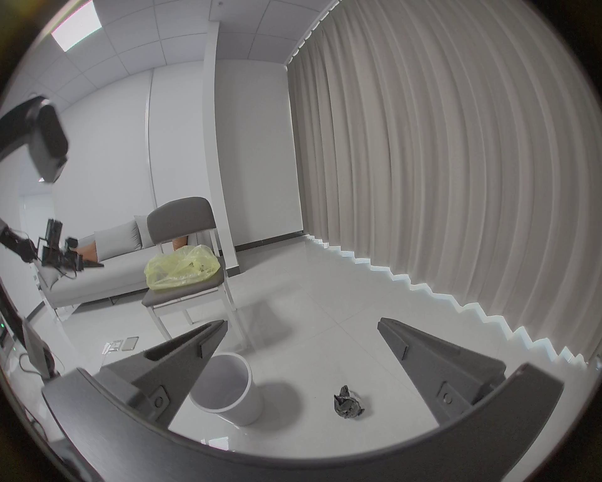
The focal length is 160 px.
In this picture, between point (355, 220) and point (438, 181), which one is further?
point (355, 220)

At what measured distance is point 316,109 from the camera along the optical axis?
5.266 feet

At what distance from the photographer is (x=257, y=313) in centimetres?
102.8

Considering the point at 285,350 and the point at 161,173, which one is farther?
the point at 161,173

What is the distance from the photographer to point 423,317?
769mm

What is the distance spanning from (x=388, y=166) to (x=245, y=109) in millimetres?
2045

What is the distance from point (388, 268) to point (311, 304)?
0.773 meters

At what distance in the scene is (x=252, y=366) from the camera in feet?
2.131

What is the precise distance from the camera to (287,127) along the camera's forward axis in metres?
2.135

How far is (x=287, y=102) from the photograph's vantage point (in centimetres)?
203.0

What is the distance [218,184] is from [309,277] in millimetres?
1179

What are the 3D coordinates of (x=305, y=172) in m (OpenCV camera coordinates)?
(0.061, -0.957, 2.149)

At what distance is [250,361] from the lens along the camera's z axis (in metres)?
0.674

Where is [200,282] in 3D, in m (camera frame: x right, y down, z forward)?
(-0.414, 0.169, 0.596)

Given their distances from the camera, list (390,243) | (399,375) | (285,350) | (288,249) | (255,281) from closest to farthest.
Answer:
(399,375) < (285,350) < (390,243) < (255,281) < (288,249)

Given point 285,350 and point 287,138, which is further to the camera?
point 287,138

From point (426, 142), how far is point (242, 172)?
6.687 ft

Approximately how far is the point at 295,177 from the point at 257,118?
3.396 ft

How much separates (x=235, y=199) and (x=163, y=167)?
1.048 metres

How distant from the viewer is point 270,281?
1.420m

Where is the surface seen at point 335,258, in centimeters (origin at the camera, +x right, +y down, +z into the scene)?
(37.4, 17.9, 173.6)

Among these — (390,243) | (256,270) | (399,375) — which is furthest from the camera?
(256,270)

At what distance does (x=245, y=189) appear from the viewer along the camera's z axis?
2084mm
